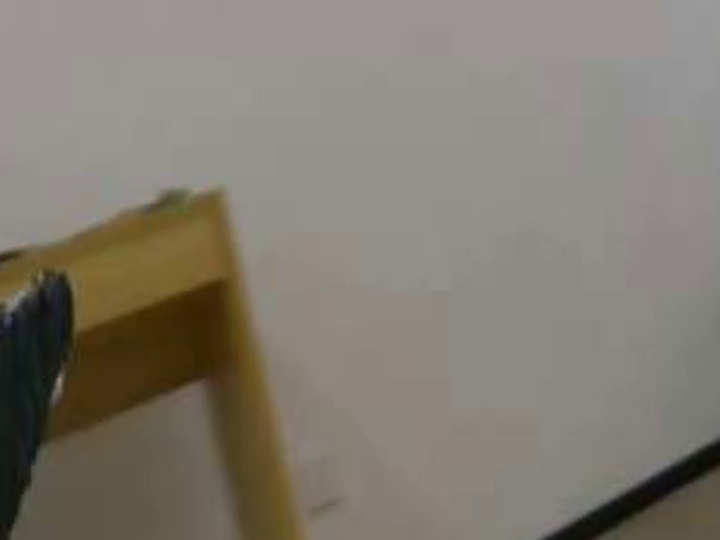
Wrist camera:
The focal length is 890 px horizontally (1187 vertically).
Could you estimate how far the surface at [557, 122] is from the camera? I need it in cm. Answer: 206.4
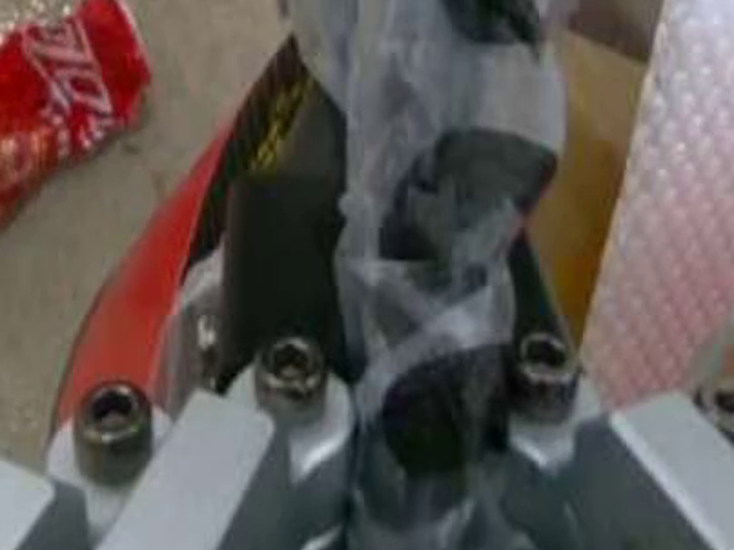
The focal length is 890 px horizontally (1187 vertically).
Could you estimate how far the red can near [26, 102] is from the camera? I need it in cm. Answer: 45.1
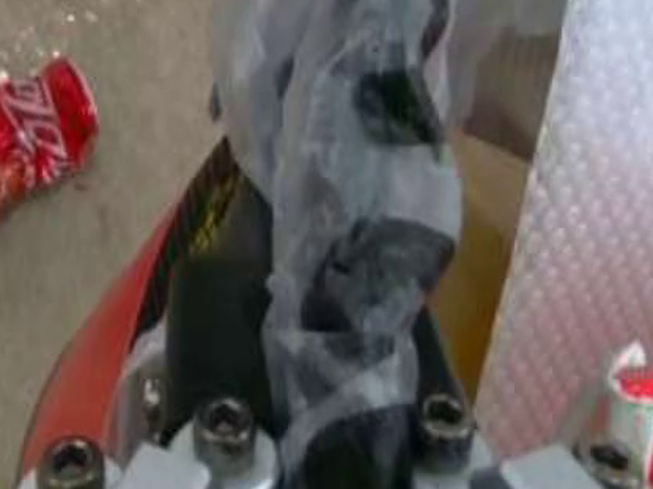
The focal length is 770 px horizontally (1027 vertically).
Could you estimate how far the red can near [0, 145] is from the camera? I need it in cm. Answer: 50.1
